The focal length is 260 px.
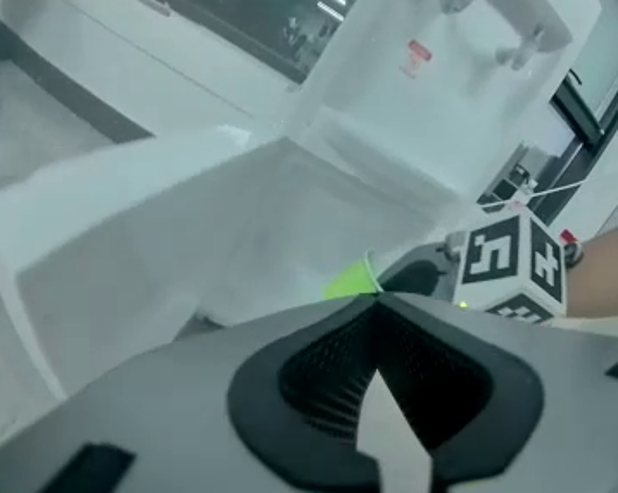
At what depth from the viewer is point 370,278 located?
293 mm

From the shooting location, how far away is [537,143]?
2.928 feet

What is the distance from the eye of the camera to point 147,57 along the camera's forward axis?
0.521 metres

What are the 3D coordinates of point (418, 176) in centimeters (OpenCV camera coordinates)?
(13.5, -8.3, 29.6)

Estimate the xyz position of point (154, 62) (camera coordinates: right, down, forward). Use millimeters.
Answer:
(-420, -426, 529)

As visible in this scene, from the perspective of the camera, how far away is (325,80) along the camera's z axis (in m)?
0.243

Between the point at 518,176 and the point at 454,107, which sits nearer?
the point at 454,107

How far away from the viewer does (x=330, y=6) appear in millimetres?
670

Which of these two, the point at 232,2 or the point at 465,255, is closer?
the point at 465,255

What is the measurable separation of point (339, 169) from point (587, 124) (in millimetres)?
1389

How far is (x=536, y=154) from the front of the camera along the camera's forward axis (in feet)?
3.046

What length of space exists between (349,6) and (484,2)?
0.740 meters

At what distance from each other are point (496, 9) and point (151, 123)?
31.07 inches

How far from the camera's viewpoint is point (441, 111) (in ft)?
0.902

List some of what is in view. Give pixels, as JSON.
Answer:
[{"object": "white bottle-topped water dispenser", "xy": [504, 12]}]

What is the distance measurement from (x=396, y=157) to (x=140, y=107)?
68.8 cm

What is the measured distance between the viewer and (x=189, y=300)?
0.473 metres

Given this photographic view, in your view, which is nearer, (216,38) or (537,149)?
(216,38)
